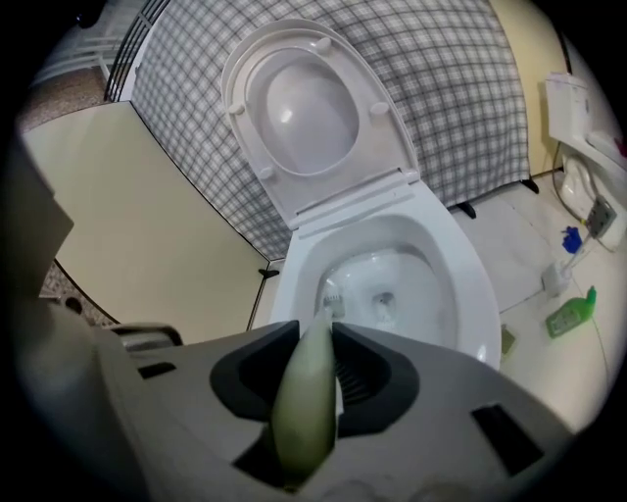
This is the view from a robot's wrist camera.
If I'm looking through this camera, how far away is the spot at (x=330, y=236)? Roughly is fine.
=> 36 cm
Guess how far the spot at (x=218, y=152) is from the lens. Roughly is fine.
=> 59 cm
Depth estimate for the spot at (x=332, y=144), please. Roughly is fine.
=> 33 cm
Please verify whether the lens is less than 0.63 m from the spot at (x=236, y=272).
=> No
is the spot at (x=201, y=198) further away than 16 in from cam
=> Yes
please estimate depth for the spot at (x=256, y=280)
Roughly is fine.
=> 106 cm
